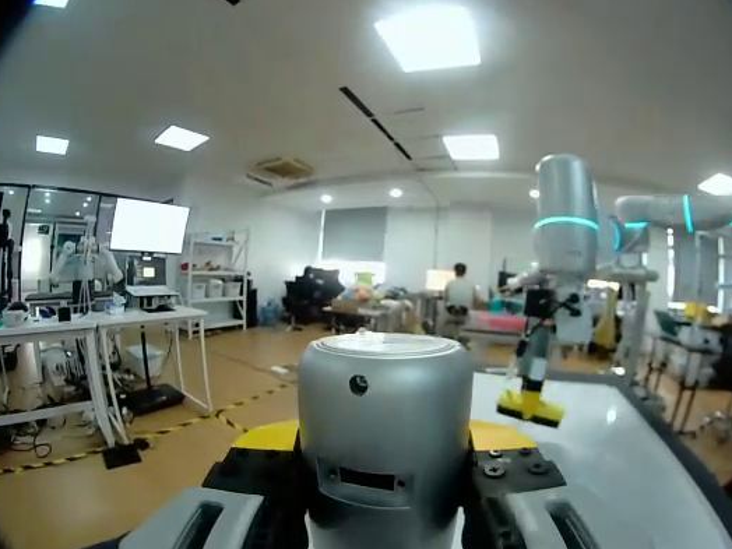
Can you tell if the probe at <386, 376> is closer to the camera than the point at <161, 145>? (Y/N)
Y
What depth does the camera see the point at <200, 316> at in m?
1.67
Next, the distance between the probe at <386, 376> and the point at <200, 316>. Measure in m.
1.94
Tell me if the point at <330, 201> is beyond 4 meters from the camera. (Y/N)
Y
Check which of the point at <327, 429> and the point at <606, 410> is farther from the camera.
point at <606, 410>
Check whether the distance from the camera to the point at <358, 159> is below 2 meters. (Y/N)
N
